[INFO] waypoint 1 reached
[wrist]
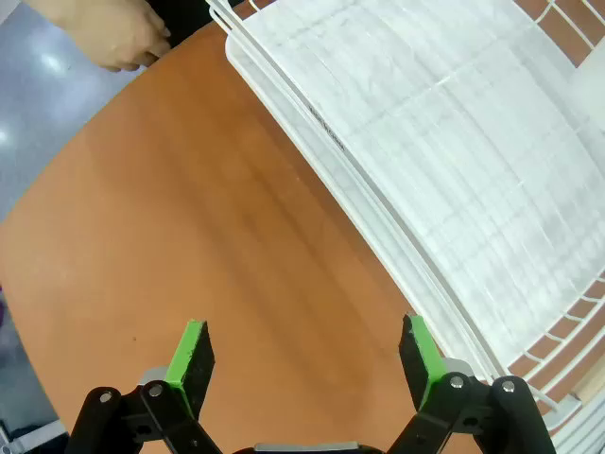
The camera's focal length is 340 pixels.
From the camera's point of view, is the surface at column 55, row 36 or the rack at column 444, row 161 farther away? surface at column 55, row 36
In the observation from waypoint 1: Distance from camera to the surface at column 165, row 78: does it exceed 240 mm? yes
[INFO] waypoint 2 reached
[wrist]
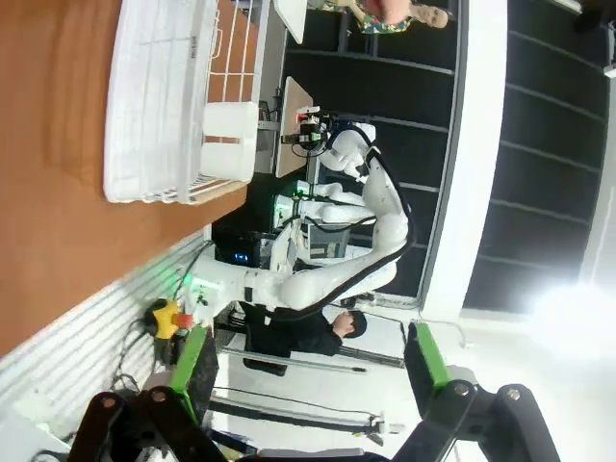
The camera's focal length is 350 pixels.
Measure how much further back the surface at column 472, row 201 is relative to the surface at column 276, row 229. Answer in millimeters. 2109
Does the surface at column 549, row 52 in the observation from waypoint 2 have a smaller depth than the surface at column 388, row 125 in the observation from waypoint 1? no
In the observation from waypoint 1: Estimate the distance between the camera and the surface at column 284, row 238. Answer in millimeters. 305
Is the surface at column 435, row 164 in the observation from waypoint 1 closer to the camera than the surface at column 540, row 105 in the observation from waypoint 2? yes
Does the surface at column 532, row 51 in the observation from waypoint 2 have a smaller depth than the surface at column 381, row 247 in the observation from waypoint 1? no
